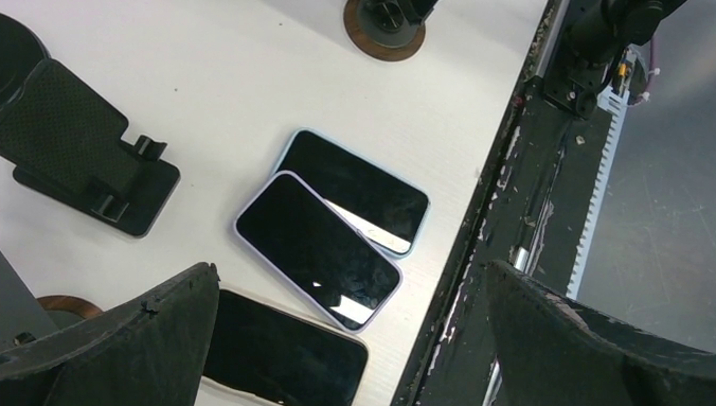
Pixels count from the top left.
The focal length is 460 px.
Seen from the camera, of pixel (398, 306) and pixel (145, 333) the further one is pixel (398, 306).
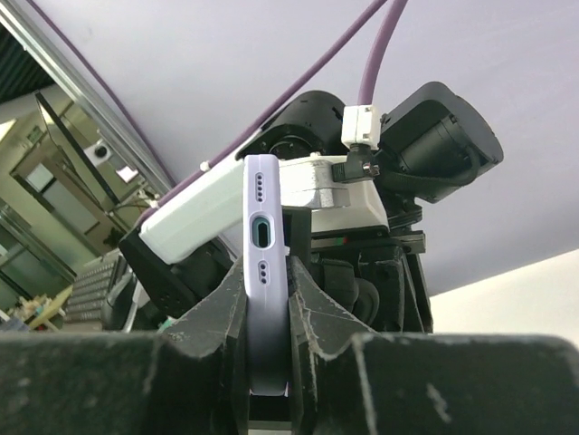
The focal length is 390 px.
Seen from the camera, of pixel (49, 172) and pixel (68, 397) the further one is pixel (49, 172).
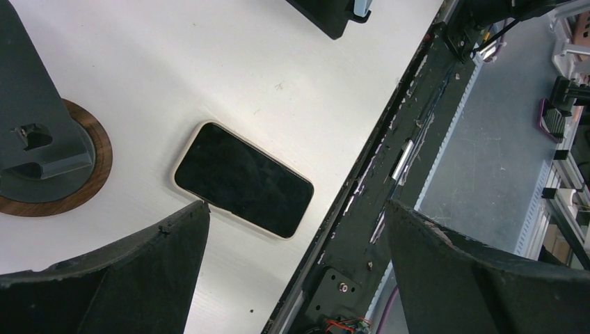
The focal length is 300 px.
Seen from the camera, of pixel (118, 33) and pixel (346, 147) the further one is pixel (346, 147).
